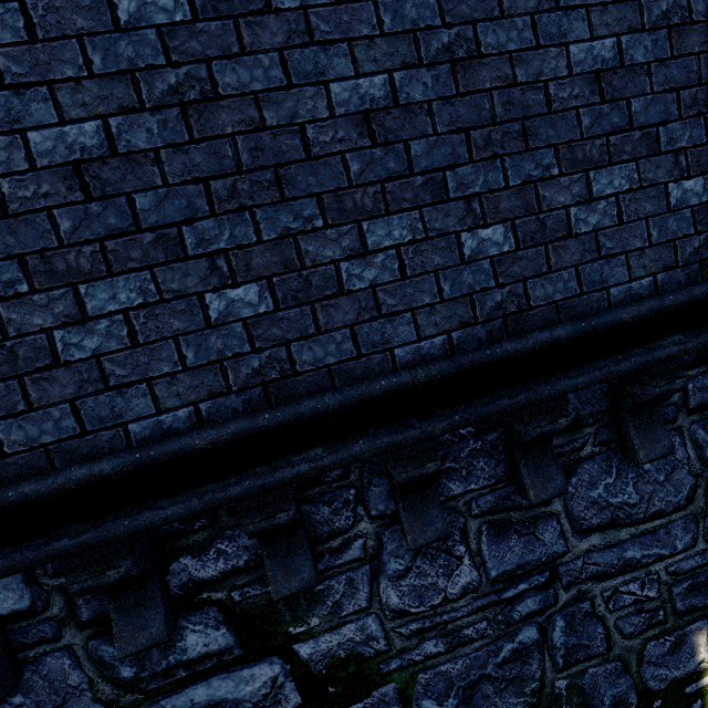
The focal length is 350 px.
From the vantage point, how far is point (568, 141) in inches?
86.0

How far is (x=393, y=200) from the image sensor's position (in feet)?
6.65

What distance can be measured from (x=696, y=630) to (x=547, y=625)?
1612 millimetres

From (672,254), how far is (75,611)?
183 inches

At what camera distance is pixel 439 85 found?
2.02m

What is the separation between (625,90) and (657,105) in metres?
0.25

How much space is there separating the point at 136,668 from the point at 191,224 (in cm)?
302

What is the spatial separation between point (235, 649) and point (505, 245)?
3.37m

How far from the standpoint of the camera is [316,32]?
1890mm

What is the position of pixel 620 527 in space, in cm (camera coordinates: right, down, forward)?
(232, 151, 309)

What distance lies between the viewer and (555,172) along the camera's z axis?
2188mm

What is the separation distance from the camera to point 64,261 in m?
1.77

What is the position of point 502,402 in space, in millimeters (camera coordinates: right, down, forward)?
(975, 315, 2320)

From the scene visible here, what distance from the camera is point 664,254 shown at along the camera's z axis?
2.37 metres

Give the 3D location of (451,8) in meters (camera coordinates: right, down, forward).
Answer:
(0.55, -1.96, 2.00)

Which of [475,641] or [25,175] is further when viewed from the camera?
[475,641]

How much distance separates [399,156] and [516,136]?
2.44 feet

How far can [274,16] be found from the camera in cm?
185

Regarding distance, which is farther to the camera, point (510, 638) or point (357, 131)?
point (510, 638)

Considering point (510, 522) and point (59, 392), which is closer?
point (59, 392)

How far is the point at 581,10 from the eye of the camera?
2.14 meters
